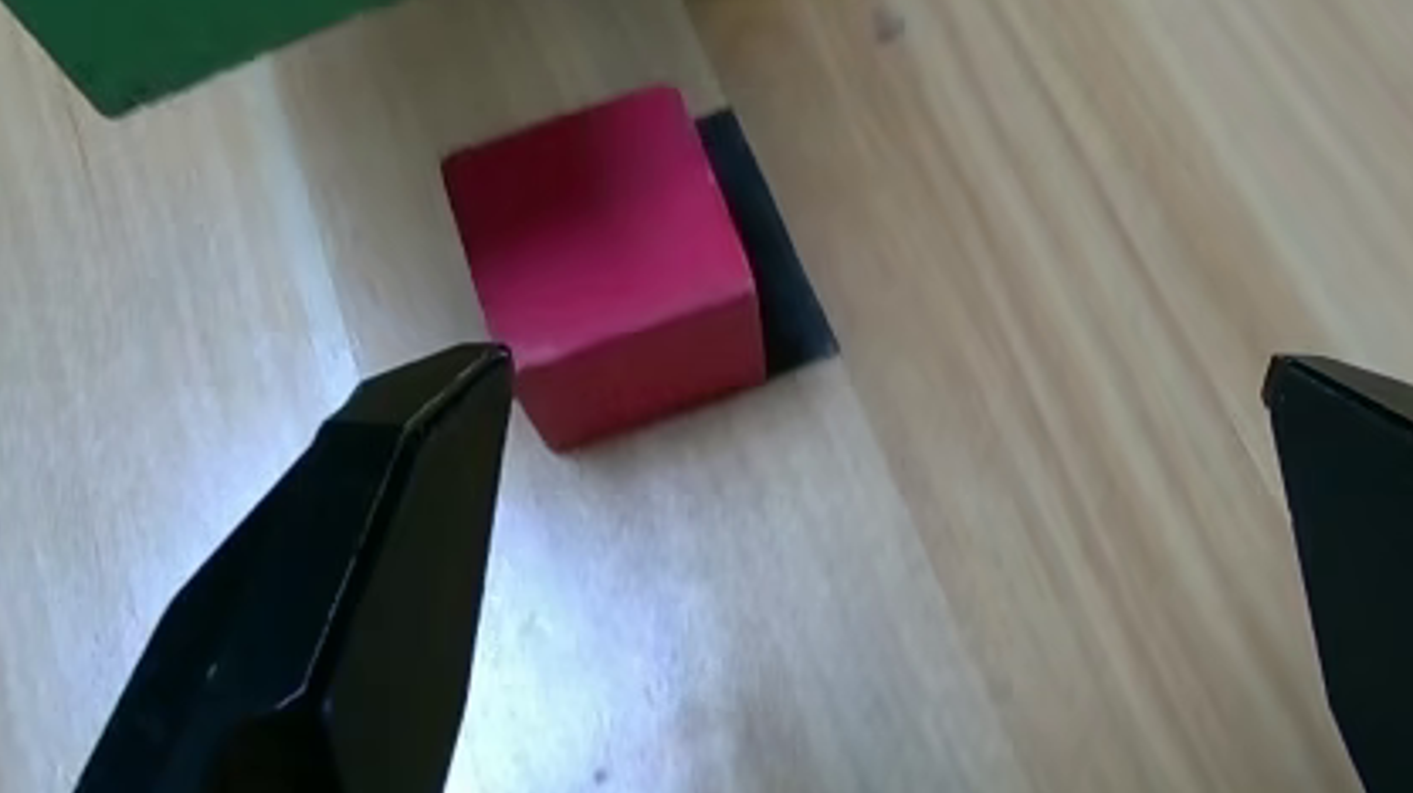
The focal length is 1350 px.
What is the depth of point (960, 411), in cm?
23.0
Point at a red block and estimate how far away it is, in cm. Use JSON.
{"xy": [611, 279], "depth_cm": 20.3}
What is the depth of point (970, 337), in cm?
23.6
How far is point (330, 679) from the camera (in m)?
0.081
